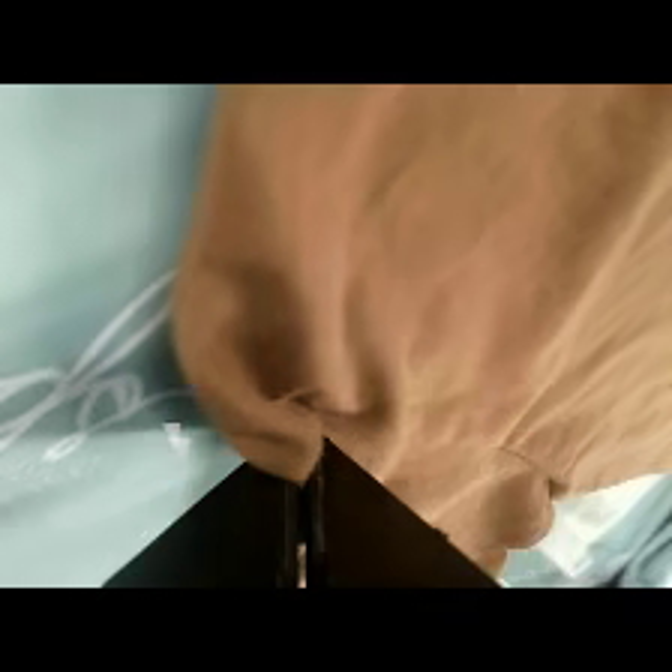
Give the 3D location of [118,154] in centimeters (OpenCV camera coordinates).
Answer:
(-2.9, -2.9, 10.8)

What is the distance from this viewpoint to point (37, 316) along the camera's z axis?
117 millimetres

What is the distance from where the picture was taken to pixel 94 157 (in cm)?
10.7

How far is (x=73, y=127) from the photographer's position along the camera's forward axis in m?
0.102

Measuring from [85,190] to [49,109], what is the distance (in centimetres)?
1.4

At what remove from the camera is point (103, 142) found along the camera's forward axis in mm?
106

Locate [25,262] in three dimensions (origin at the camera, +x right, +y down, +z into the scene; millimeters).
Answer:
(-44, -13, 111)

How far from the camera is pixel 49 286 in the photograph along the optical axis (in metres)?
0.115

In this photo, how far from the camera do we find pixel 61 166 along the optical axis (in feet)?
0.343

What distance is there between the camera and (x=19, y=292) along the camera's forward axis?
0.113 meters

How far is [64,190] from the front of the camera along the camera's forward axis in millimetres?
107

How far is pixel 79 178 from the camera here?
10.7cm

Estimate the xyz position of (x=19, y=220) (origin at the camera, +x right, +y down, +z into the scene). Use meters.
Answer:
(-0.043, -0.019, 0.106)
